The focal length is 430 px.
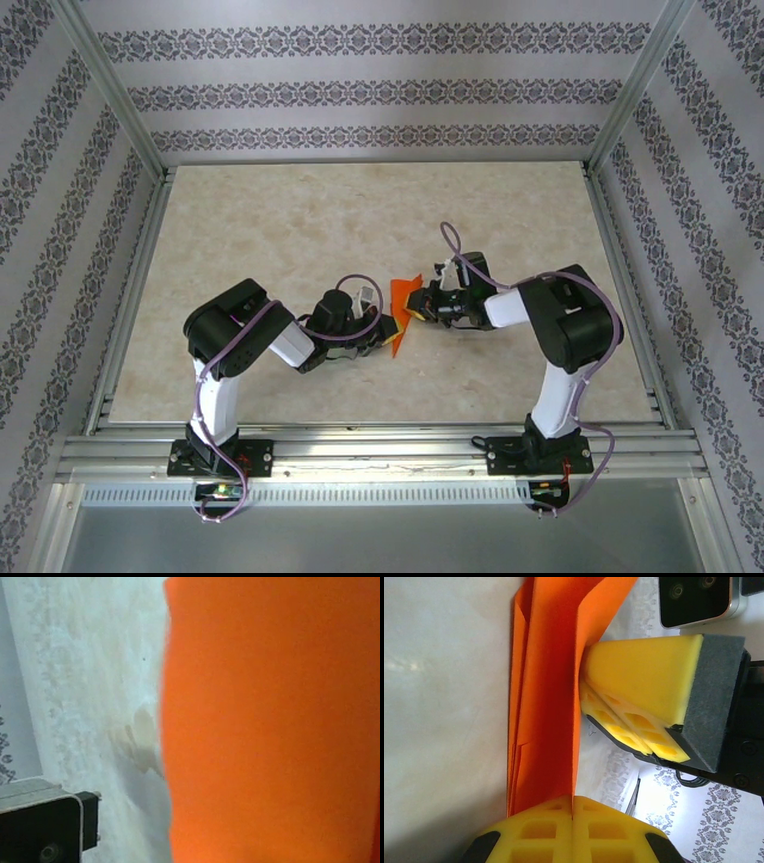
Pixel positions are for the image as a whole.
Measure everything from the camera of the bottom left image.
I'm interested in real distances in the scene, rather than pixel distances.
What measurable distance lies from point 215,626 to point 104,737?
0.506ft

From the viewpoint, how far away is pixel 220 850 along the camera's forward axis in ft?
0.35

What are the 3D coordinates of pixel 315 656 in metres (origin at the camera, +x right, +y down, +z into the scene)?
(0.021, -0.011, 0.069)

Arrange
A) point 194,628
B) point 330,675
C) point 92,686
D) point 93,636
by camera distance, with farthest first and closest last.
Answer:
point 92,686 → point 93,636 → point 194,628 → point 330,675

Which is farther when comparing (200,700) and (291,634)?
(200,700)

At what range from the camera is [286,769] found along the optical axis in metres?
0.08

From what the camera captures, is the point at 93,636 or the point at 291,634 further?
the point at 93,636

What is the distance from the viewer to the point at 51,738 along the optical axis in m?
0.46

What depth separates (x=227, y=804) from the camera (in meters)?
0.10

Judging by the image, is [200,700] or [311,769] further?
[200,700]

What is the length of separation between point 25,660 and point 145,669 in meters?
0.42

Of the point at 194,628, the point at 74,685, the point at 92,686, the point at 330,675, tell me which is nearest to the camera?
the point at 330,675

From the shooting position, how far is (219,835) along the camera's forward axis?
10.6 centimetres

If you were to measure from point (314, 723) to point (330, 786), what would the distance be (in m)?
0.01

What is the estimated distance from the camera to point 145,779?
183 mm

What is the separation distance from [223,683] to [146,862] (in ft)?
0.46

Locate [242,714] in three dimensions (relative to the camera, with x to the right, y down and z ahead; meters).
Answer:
(0.011, -0.001, 0.089)

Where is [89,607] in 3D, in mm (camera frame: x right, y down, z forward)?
(-47, -53, 213)

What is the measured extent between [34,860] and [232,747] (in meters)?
0.09

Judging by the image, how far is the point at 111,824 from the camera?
0.882 feet

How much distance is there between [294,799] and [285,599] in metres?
0.04

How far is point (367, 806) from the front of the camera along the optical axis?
0.213ft

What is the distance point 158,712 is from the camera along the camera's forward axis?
0.497 feet
